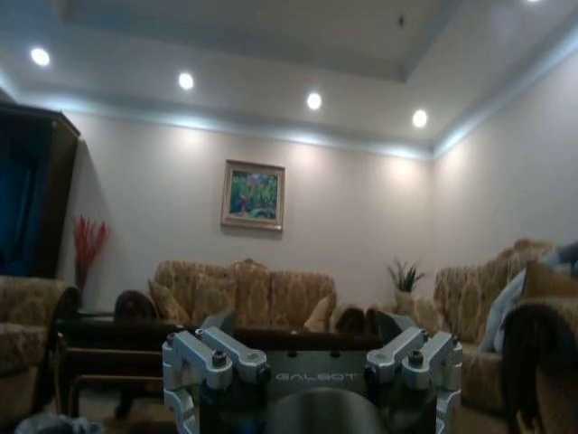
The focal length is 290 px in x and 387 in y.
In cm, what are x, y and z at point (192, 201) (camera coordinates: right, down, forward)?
(-125.3, -18.5, 367.5)

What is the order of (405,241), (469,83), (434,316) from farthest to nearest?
(405,241) → (469,83) → (434,316)

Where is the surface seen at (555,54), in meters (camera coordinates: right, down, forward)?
(2.363, -1.115, 2.634)

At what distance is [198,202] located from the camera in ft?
12.082

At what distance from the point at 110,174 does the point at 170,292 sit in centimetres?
142.3

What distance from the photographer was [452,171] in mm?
3873

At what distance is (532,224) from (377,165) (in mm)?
1895

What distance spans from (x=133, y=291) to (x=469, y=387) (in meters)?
2.521

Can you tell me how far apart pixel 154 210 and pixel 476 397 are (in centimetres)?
344.6

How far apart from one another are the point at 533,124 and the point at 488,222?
830 millimetres

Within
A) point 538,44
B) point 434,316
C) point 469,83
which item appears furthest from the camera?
point 469,83

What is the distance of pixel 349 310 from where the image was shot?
277.5cm

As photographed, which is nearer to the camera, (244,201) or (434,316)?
(434,316)

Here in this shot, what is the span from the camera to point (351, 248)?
390.2cm

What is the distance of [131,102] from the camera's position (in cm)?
373.1

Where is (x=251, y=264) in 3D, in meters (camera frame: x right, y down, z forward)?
(-0.486, 0.386, 3.470)

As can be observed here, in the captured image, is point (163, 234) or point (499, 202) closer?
point (499, 202)

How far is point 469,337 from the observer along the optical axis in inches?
88.13

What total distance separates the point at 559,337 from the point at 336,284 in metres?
2.695

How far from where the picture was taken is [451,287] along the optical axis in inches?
101.18

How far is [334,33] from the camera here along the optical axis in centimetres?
292.8

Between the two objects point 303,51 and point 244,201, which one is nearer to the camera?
point 303,51

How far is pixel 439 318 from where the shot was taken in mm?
2393
